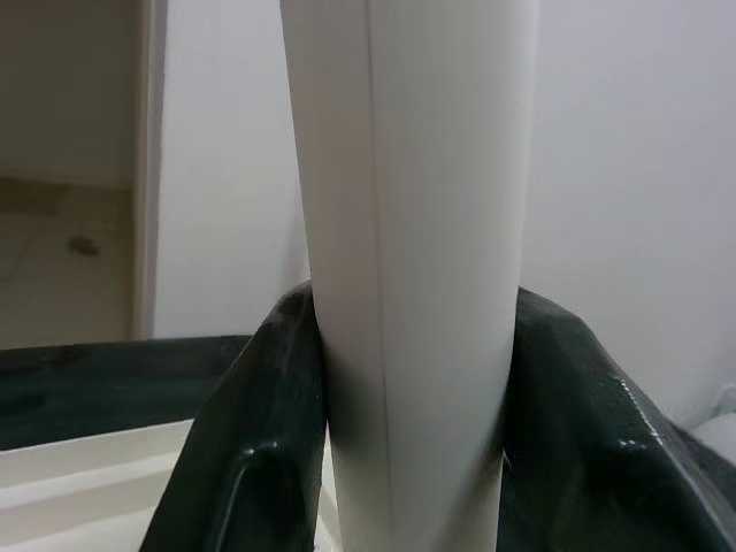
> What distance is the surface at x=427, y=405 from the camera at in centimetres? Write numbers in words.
Seven centimetres.
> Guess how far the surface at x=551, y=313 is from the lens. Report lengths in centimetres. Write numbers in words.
Seven centimetres.
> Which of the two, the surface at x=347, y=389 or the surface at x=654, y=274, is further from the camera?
The surface at x=654, y=274.
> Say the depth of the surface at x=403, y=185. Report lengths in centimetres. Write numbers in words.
Six centimetres.
